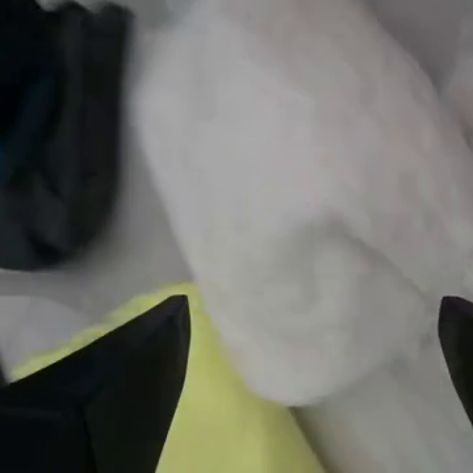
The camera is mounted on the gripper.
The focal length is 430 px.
> left shift needed to align gripper with the yellow cloth at (235, 434)?
yes
> Along the approach direction, how far is the yellow cloth at (235, 434) past the fingertips (cm)?
10.1 centimeters
> Forward distance along the gripper's axis, fingertips to the white cloth at (319, 176) (cm)?
8.8 centimeters
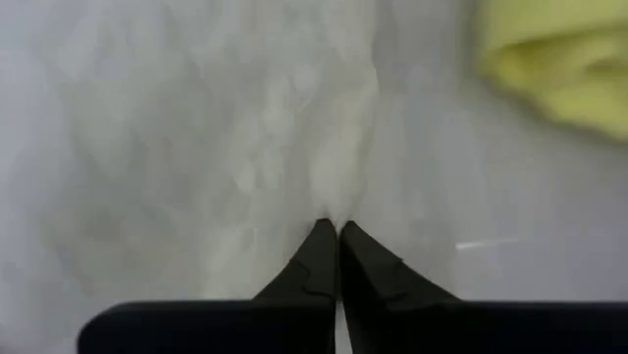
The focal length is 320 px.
> left shift needed to align gripper with the yellow cloth at (554, 40)?
no
> Along the approach direction, how far is the yellow cloth at (554, 40) past the fingertips (cm)?
7.3 centimeters
